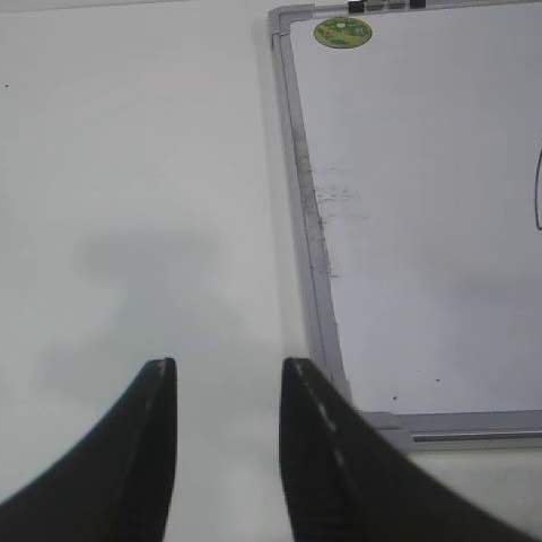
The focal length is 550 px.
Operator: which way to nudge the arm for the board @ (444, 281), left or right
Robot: right
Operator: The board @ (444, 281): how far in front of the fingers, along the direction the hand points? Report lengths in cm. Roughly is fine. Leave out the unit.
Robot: 22
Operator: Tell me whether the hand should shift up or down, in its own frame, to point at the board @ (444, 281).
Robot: down
